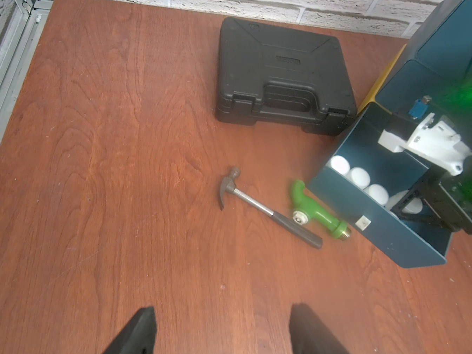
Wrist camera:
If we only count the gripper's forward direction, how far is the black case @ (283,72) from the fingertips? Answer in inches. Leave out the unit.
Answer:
14
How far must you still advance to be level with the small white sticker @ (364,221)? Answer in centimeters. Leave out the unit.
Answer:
21
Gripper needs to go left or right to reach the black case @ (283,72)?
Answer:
right
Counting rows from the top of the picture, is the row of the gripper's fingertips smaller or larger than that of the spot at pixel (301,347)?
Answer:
Smaller.
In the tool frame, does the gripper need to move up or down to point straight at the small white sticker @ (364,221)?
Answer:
down
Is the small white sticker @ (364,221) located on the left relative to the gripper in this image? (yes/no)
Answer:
No.
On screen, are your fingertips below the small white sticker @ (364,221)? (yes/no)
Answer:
Yes.
